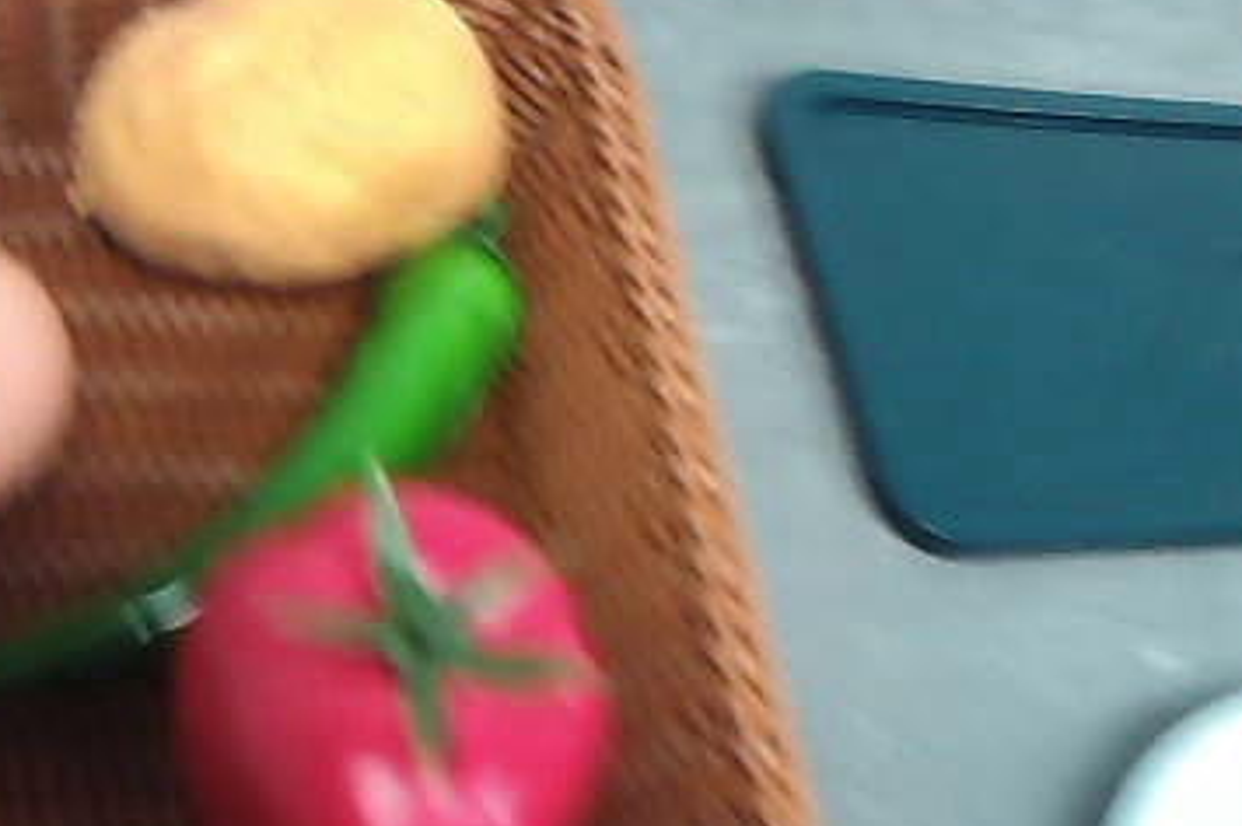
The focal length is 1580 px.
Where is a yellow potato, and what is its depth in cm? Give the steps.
Location: (288, 117)
Opposite edges: (75, 119), (505, 119)
Span in pixels = 505 - 75 = 430 px
Actual span ≈ 9.1 cm
Depth = focal length × actual span / span in pixels = 1580 × 9.1 / 430 = 33.4 cm
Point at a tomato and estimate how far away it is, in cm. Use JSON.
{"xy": [393, 708], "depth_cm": 26.6}
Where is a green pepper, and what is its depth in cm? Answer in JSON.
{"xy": [334, 428], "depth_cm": 33.4}
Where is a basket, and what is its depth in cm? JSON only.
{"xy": [683, 533], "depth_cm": 32.5}
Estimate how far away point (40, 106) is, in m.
0.373
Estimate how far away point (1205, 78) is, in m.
0.563
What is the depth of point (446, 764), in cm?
26.6
